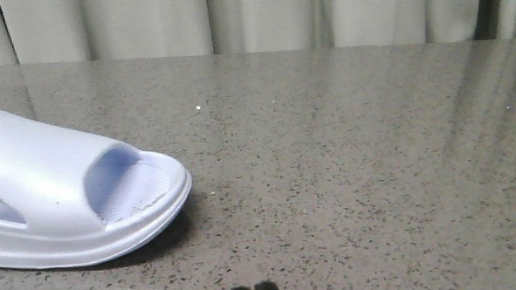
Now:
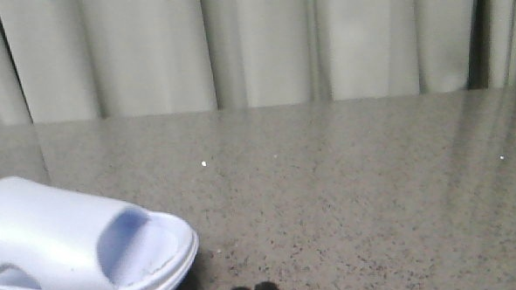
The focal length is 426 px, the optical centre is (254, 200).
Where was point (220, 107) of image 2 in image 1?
[216, 52]
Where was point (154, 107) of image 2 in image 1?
[147, 50]
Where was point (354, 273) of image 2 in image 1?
[352, 216]
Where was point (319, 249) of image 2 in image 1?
[316, 193]
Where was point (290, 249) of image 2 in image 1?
[286, 192]
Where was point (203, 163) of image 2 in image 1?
[198, 107]
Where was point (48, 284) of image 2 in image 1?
[32, 217]
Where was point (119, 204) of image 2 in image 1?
[107, 141]
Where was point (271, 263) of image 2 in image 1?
[267, 205]
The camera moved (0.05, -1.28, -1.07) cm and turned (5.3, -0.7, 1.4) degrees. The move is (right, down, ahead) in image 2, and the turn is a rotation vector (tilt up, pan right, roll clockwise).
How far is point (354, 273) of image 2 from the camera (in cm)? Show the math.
Same point in image 1: (352, 216)
Lens distortion: small
Corrected for the turn = (352, 216) rotated by (-5.3, 0.7, -1.4) degrees = (359, 253)
Parallax in y = 253 - 273 = -20 px
Pixels from centre = 253 - 200 = 53 px
Depth = (focal length * move down - pixels from centre * move ahead) / parallax = (426 * (-1.28) - 53 * (-1.07)) / (-20) = (-545.28 - (-56.71)) / (-20) = -488.57 / (-20) = 24.4 cm
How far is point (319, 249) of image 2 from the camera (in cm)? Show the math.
Same point in image 1: (316, 193)
Lens distortion: small
Corrected for the turn = (316, 193) rotated by (-5.3, 0.7, -1.4) degrees = (322, 231)
Parallax in y = 231 - 249 = -18 px
Pixels from centre = 231 - 200 = 31 px
Depth = (focal length * move down - pixels from centre * move ahead) / parallax = (426 * (-1.28) - 31 * (-1.07)) / (-18) = (-545.28 - (-33.17)) / (-18) = -512.11 / (-18) = 28.5 cm
